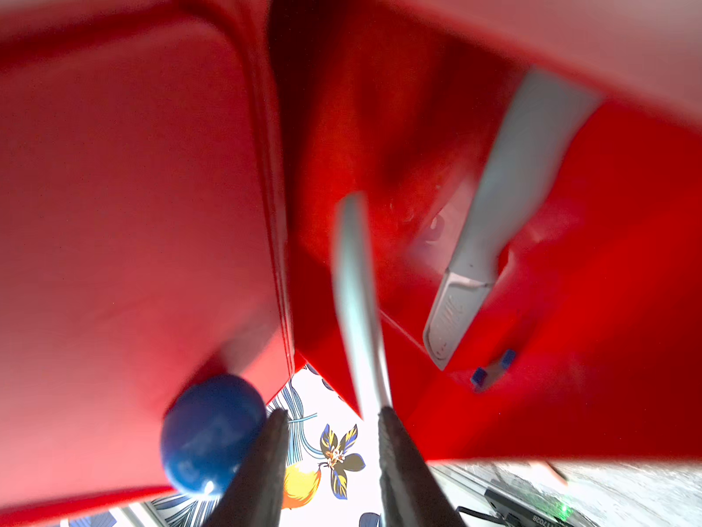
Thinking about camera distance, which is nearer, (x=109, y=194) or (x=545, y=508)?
(x=109, y=194)

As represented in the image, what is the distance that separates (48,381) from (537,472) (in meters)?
0.429

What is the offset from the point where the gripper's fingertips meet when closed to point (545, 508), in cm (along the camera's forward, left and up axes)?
(27.6, -23.6, -22.3)

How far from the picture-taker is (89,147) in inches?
1.47

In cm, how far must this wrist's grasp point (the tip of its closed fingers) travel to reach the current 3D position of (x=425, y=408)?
10.6

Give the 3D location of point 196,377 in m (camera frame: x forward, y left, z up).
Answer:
(0.086, 0.046, -0.031)

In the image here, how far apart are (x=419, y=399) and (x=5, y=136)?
0.652 ft

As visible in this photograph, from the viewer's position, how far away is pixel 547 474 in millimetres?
324

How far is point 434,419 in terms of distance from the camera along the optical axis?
6.77 inches

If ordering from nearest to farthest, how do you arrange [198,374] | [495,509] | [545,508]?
1. [198,374]
2. [545,508]
3. [495,509]

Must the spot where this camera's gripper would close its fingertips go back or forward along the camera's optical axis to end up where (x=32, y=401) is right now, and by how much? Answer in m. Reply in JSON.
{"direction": "back", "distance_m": 0.042}

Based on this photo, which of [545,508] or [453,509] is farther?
[545,508]

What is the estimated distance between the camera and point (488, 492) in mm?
450

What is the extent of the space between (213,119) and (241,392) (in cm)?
7.3

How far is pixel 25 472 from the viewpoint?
64 millimetres

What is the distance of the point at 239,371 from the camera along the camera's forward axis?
0.333 feet

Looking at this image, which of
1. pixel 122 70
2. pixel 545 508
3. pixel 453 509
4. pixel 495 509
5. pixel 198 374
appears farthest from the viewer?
pixel 495 509

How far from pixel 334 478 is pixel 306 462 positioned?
66 mm

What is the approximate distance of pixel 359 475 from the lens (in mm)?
582

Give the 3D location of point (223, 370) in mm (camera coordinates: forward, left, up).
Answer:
(94, 42, -32)

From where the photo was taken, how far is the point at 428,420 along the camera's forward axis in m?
0.176

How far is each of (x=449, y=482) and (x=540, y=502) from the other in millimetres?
213

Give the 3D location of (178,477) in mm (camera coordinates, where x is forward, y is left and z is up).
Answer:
(77, 46, -53)

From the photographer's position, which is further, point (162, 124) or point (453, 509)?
point (453, 509)

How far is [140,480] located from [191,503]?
48.6cm

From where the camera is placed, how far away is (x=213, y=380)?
9.0 cm

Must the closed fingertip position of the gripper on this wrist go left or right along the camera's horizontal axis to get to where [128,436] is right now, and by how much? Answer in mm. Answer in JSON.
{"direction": "left", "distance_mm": 58}
